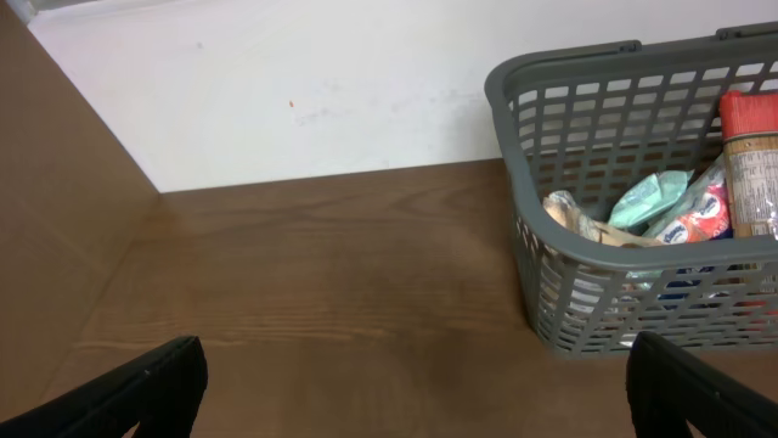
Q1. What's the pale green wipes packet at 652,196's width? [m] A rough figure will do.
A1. 0.05 m

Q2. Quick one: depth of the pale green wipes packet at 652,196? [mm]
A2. 514 mm

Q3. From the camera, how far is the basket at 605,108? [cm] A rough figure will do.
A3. 48 cm

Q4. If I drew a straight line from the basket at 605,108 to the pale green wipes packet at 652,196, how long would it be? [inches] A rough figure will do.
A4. 5 in

